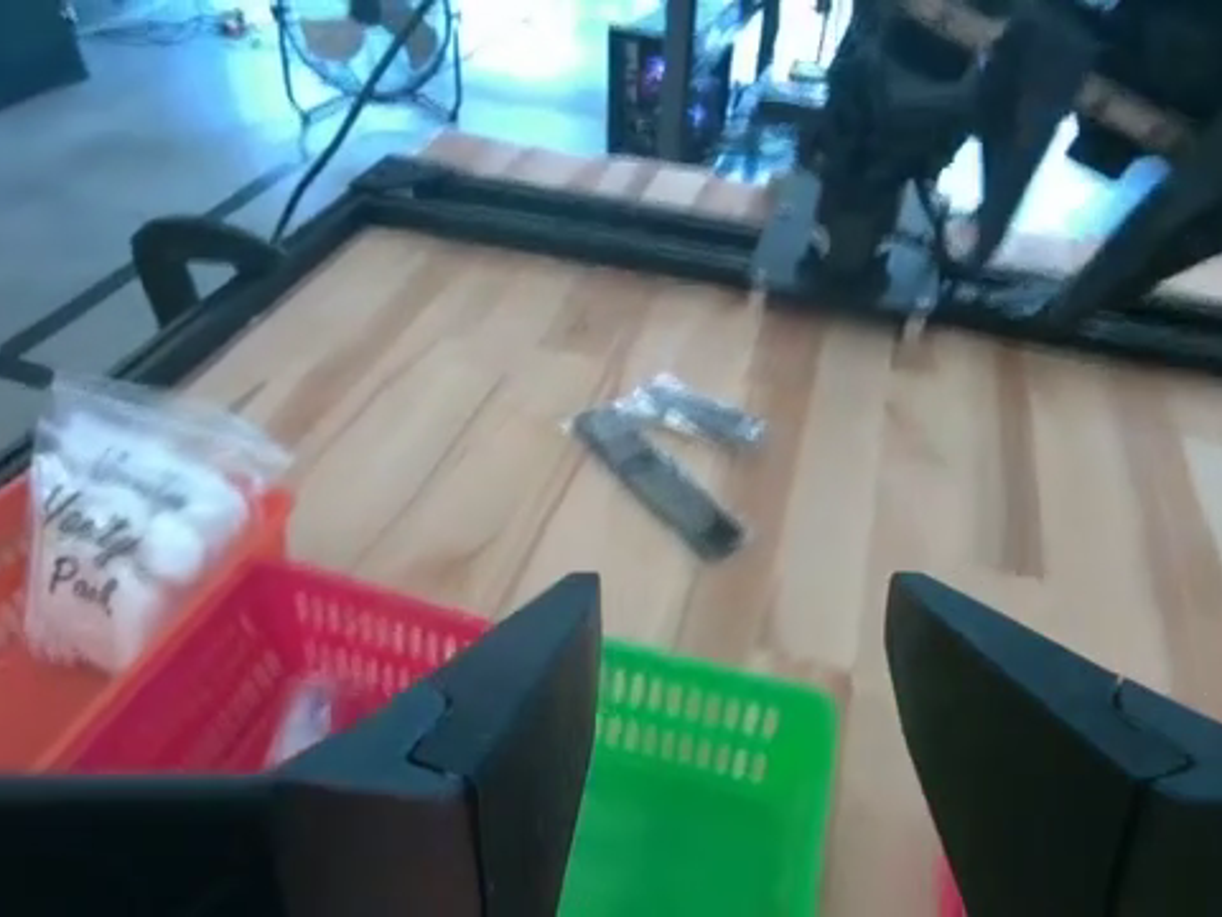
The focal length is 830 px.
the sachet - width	8 centimeters
